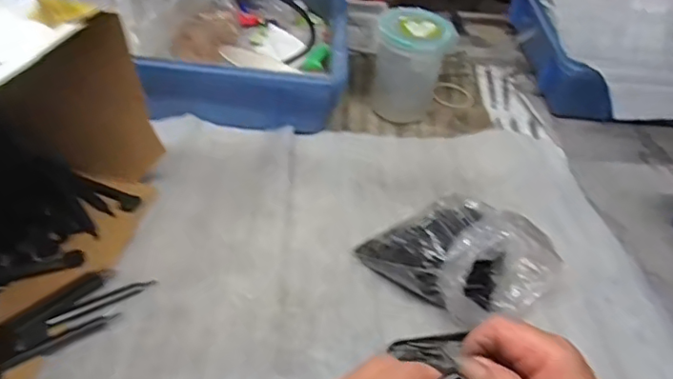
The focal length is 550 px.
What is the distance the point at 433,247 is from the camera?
41.2 cm

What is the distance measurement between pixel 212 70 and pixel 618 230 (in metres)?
0.413

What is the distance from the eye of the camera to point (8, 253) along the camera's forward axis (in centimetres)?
42.3

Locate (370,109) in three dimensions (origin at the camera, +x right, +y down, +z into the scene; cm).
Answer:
(3.8, -9.0, 62.7)

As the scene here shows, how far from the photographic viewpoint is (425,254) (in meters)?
0.409

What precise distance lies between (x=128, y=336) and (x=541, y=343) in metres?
0.274

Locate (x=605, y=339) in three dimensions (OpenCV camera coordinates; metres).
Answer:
(0.205, 0.114, 0.420)

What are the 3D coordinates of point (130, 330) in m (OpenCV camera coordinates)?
(-0.146, 0.100, 0.391)

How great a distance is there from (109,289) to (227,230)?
0.333 feet

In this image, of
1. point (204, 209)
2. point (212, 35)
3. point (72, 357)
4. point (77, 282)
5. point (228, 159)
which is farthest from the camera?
point (212, 35)

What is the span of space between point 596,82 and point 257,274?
390mm

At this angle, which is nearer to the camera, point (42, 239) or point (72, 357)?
point (72, 357)

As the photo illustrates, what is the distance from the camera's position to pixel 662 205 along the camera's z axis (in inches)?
22.10

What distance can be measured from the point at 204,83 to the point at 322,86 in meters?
0.114

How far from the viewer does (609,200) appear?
1.794ft

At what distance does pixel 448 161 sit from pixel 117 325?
341 millimetres

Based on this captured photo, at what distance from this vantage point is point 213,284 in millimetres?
422

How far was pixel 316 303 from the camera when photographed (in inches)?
16.64

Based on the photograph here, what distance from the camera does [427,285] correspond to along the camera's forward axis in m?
0.416

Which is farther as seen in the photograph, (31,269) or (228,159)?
(228,159)

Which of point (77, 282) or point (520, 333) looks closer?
point (520, 333)

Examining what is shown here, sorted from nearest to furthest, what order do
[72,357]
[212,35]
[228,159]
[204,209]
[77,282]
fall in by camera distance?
1. [72,357]
2. [77,282]
3. [204,209]
4. [228,159]
5. [212,35]

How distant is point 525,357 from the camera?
30.8cm
